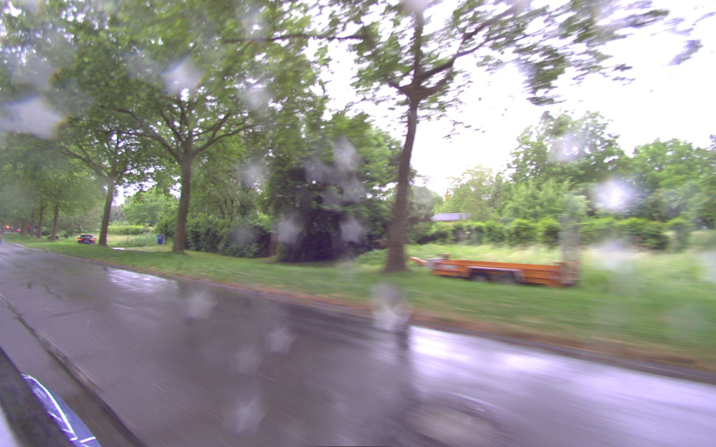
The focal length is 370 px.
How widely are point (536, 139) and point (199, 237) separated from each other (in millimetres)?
41543

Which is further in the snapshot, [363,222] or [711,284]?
[363,222]

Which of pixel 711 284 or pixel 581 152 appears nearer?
pixel 711 284

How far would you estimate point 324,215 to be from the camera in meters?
25.6

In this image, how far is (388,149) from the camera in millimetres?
27048

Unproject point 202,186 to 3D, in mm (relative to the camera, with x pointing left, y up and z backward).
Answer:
(17022, 3973, -42223)

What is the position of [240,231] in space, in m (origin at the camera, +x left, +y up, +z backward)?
(9.56, -0.81, -31.87)

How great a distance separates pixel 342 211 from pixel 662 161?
177 feet

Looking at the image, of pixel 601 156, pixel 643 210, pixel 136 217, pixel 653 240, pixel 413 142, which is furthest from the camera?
pixel 136 217

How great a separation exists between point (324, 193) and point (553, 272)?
13.9 m

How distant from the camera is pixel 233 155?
91.7 ft

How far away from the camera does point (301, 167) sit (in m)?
24.3

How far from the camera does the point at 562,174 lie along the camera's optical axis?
45.9 metres

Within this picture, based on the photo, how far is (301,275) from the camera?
358 inches

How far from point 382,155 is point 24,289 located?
22.2 metres

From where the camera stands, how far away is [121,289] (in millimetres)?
9038

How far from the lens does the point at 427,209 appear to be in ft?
87.0

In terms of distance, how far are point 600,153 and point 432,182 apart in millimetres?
30570

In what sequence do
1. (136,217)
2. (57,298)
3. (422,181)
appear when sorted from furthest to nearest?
(136,217)
(422,181)
(57,298)

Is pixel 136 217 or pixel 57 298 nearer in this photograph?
pixel 57 298

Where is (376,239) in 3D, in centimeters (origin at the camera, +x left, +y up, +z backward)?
(-188, -132, -2899)

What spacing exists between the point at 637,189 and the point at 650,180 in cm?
324

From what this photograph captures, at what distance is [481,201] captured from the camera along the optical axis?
124 feet
